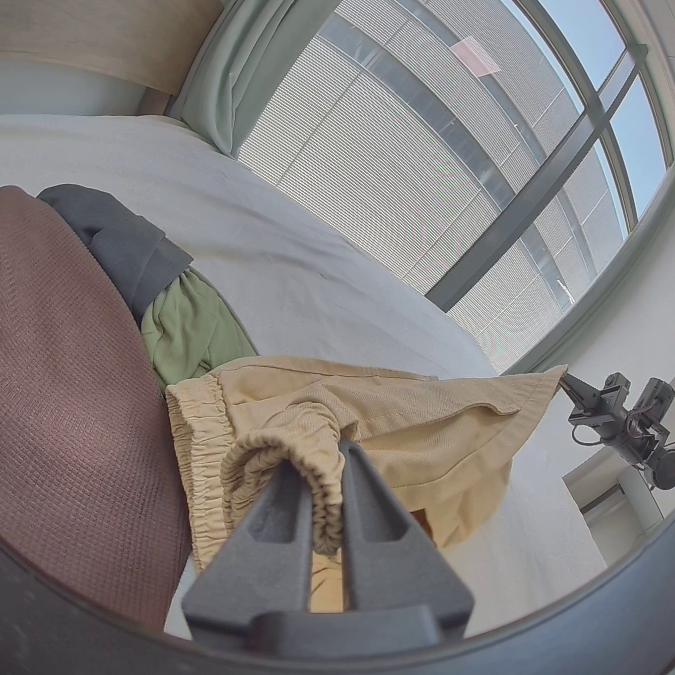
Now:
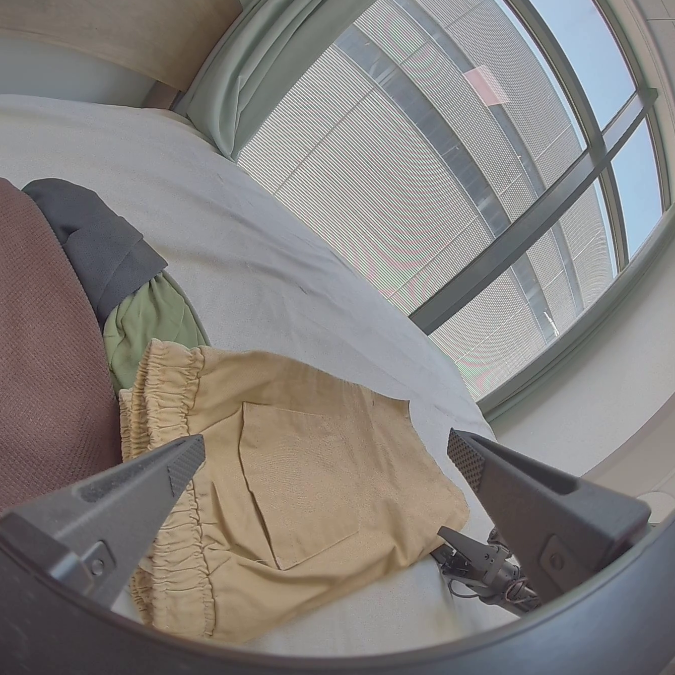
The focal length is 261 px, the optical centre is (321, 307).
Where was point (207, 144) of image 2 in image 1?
[206, 144]
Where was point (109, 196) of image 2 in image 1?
[122, 200]
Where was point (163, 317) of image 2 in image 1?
[200, 309]
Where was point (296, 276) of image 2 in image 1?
[315, 263]
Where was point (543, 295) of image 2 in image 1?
[555, 264]
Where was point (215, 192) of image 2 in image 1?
[224, 189]
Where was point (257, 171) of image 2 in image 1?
[257, 165]
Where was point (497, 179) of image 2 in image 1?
[496, 149]
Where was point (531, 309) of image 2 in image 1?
[544, 279]
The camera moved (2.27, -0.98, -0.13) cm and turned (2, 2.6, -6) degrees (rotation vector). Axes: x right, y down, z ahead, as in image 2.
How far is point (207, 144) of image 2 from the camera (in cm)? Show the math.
Match in image 1: (206, 144)
Lens distortion: too large to triangulate
Depth by eye ≈ 77.7 cm
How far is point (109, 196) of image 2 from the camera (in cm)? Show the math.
Match in image 1: (122, 200)
Lens distortion: too large to triangulate
Depth by eye ≈ 25.7 cm
